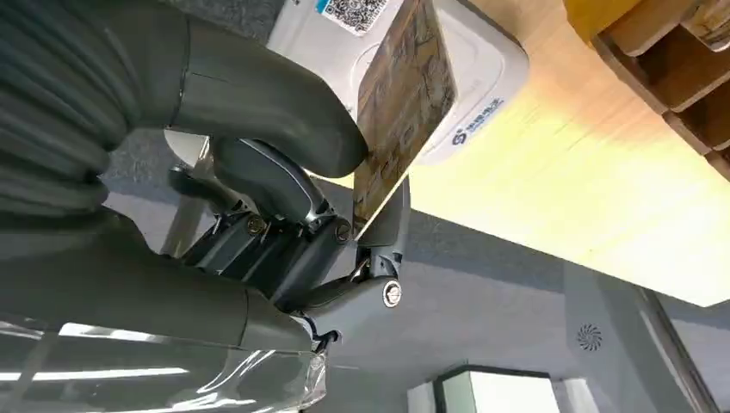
(1) Distance from camera: which is greater, the wooden slotted organiser at [671, 60] or the spot at pixel [660, 379]? Tell me briefly.
Solution: Probably the spot at pixel [660, 379].
(2) Tell me the distance from the viewpoint to the spot at pixel [610, 31]. Answer in a sentence.
Solution: The spot at pixel [610, 31] sits about 15.0 cm away.
(3) Identify whichever of the spot at pixel [359, 342] and the spot at pixel [704, 92] lies farther from the camera. Tell me briefly.
Solution: The spot at pixel [359, 342], I'd say.
(4) The spot at pixel [315, 60] — depth? Tell me briefly.
Solution: 18.1 cm.
(5) How far would I have to move to get from the wooden slotted organiser at [671, 60] to the spot at pixel [359, 342] in a straight line? Tell me briefly.
Solution: Approximately 284.6 cm.
(6) How far back from the lens is the spot at pixel [670, 96]? Tell me briefly.
Solution: Close to 14.7 cm.
(7) Say the depth of the spot at pixel [621, 44]. Tell me briefly.
Solution: Estimated at 14.6 cm.
